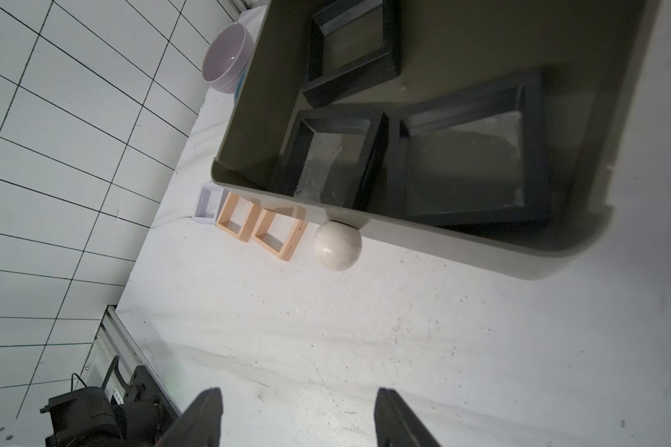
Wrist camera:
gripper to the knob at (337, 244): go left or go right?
right
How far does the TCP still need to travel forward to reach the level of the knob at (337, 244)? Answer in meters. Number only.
0.072
